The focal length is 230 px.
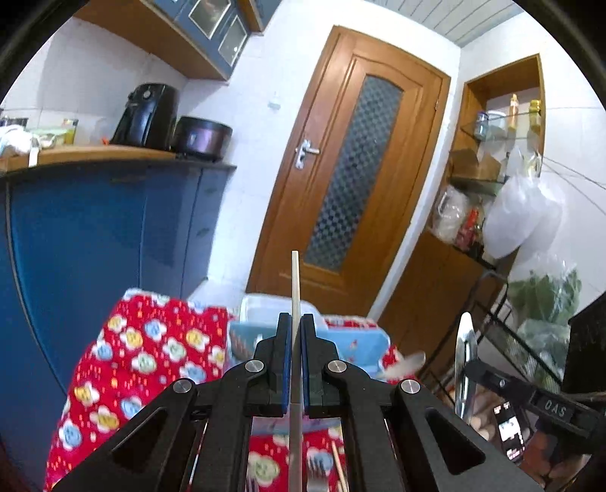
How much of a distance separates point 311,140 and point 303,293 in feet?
3.143

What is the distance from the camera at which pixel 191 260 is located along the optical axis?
1.159 m

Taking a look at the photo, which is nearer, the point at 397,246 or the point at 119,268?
the point at 119,268

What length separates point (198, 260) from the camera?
4.206ft

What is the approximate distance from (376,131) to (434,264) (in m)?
0.827

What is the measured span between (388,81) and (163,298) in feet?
5.166

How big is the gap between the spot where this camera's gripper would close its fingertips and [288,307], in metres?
0.264

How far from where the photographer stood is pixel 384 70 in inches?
40.37

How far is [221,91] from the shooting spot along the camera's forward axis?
1.115 metres

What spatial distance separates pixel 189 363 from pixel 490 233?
855 mm

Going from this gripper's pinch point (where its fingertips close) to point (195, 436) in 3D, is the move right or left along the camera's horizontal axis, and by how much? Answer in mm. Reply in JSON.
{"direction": "left", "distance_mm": 30}

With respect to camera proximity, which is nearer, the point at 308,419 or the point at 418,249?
the point at 308,419

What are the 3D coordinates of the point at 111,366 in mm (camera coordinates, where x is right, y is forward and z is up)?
(-256, 218, -146)

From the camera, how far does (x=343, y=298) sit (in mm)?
1545

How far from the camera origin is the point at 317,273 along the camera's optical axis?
1.492 metres

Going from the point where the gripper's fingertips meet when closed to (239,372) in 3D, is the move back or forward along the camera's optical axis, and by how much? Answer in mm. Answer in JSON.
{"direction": "back", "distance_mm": 57}

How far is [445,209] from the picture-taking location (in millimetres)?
1077

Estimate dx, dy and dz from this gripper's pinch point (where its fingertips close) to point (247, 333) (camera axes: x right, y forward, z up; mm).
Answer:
(-51, 95, -41)

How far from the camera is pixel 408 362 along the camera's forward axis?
0.241m

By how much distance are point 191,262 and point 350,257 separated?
0.953 m

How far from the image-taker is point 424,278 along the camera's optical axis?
1.097 meters

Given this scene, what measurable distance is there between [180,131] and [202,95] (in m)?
0.443

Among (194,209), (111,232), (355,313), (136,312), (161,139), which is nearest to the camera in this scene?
(136,312)

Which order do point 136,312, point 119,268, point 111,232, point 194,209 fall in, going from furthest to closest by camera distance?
point 194,209
point 119,268
point 111,232
point 136,312

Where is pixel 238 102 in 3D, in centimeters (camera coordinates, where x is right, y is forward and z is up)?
(-36.2, 114.8, 94.4)

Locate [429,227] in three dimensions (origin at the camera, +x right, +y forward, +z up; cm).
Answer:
(75.8, 119.6, 18.6)

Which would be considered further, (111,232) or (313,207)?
(313,207)
